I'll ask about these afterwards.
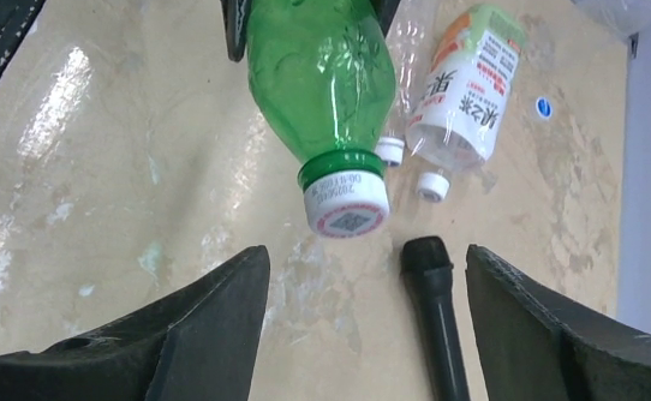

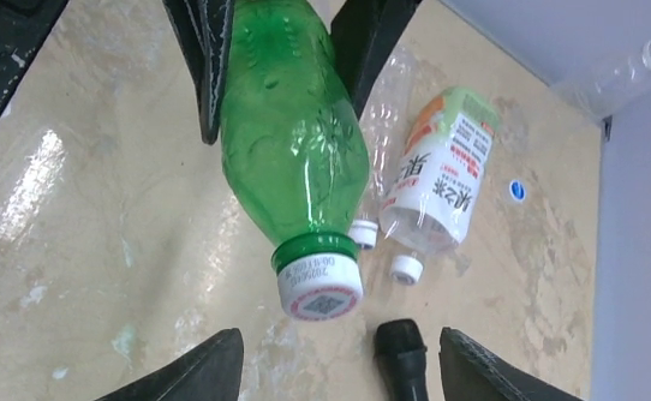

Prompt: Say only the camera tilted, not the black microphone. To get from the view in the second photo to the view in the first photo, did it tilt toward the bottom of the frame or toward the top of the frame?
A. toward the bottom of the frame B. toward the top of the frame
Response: A. toward the bottom of the frame

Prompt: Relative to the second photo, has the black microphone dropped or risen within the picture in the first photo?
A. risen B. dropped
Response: A. risen

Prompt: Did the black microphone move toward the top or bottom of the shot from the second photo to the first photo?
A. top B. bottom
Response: A. top

